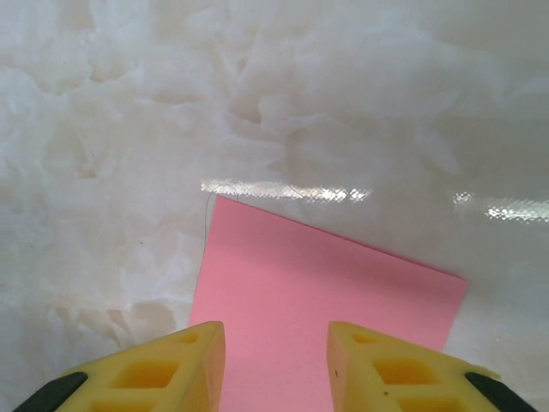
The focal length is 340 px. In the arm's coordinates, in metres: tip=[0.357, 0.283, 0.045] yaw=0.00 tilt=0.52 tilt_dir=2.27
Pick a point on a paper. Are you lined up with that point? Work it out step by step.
Paper: pixel (279, 278)
Going straight down, the gripper lands at: (309, 297)
Error right in the picture ≈ -0.012 m
Error up in the picture ≈ 0.007 m
Picture right, in the arm's axes = (cos(yaw), sin(yaw)) = (cos(0.00), sin(0.00)) = (1.000, 0.000)
Picture up, in the arm's axes = (-sin(yaw), cos(yaw)) = (0.000, 1.000)
Move = error right × picture right + error up × picture up = -0.012 × (1.000, 0.000) + 0.007 × (0.000, 1.000) = (-0.012, 0.007) m
New position = tip + move = (0.357, 0.283) + (-0.012, 0.007) = (0.345, 0.290) m
Distance to move = √((-0.012)² + 0.007²) = 0.014 m
Lined up (within 0.02 m)? 0.014 < 0.02, so yes
